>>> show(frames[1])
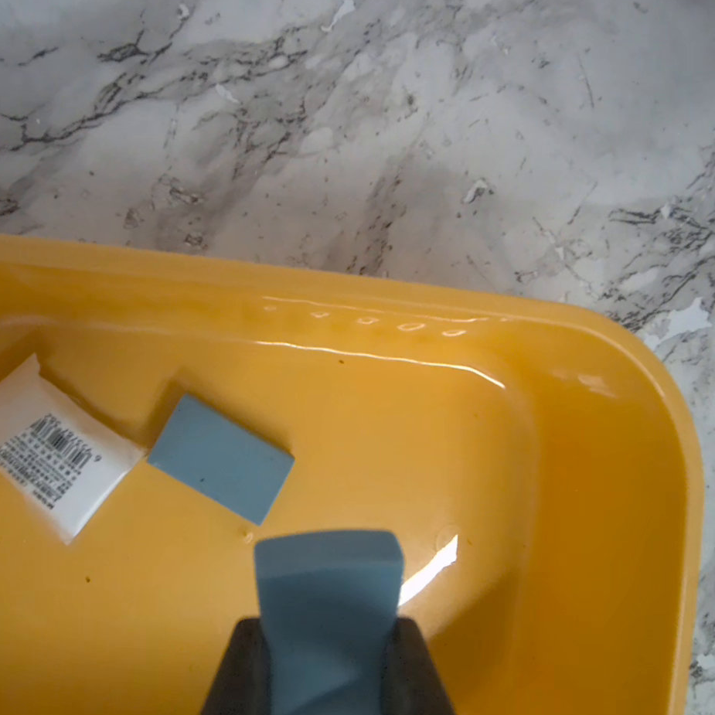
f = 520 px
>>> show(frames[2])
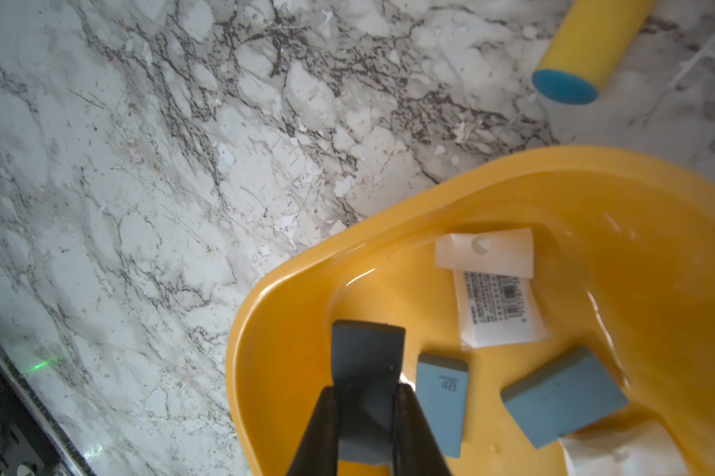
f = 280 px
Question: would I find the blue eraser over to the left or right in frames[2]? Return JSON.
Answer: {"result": "right"}

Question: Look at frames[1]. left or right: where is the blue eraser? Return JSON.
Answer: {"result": "left"}

